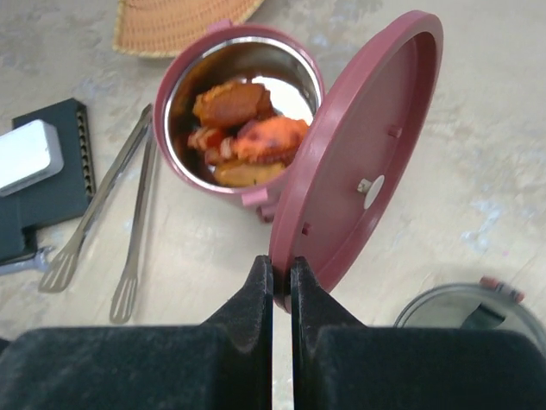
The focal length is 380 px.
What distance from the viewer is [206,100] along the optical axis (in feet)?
1.054

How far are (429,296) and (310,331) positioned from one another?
0.366 meters

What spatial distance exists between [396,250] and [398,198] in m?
0.061

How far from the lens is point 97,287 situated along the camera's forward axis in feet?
1.573

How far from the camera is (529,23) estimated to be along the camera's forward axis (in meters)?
0.454

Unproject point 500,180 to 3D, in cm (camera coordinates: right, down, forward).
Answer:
(25.8, -2.7, 41.2)

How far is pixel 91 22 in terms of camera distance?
0.605m

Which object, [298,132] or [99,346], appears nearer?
[99,346]

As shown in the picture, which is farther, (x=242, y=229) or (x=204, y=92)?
(x=242, y=229)

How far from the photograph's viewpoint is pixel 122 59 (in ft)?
1.871

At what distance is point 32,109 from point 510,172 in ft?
2.183

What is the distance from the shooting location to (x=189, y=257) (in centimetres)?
46.5

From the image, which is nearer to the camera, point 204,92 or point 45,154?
point 204,92

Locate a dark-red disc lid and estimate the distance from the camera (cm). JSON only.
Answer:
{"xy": [355, 153], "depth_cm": 18.3}

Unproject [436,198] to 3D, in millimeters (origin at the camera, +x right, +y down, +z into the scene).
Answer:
(188, -8, 422)

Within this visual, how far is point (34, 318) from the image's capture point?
0.486 meters

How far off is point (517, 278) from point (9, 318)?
61.4 cm

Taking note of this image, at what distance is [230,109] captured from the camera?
0.322m
